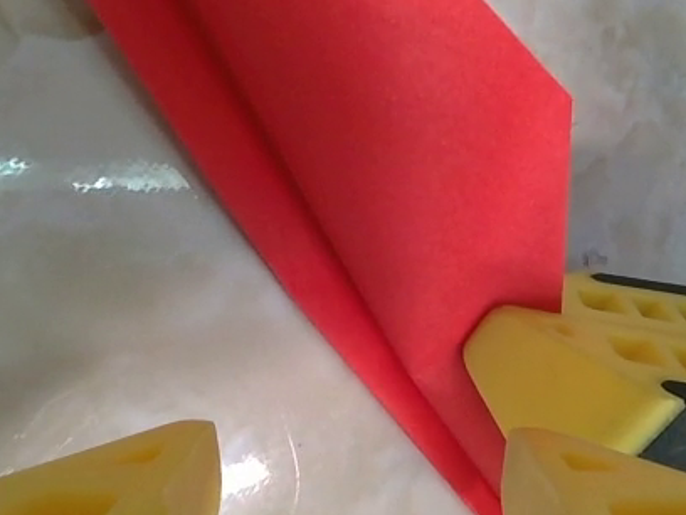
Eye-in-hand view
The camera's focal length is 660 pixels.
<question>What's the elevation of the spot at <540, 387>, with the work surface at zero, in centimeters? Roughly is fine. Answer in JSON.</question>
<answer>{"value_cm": 4}</answer>
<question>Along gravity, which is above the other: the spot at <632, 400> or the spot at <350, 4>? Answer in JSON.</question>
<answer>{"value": "spot at <632, 400>"}</answer>
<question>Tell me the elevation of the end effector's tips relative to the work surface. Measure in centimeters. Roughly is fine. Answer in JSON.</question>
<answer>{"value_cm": 4}</answer>
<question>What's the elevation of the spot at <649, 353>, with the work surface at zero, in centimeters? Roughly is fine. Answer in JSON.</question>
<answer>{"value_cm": 5}</answer>
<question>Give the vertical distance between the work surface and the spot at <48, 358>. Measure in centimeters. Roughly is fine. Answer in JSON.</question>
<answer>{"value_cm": 0}</answer>
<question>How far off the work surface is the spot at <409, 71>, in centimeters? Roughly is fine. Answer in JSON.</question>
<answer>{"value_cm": 3}</answer>
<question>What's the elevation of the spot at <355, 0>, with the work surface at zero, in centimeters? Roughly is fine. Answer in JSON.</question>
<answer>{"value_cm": 3}</answer>
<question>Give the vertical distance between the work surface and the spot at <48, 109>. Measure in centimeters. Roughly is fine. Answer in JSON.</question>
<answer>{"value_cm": 0}</answer>
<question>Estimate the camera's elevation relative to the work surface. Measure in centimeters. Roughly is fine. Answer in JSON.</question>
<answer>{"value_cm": 11}</answer>
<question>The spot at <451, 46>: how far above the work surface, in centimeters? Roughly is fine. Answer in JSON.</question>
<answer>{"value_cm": 3}</answer>
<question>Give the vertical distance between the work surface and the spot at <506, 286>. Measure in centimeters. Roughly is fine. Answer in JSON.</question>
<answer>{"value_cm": 3}</answer>
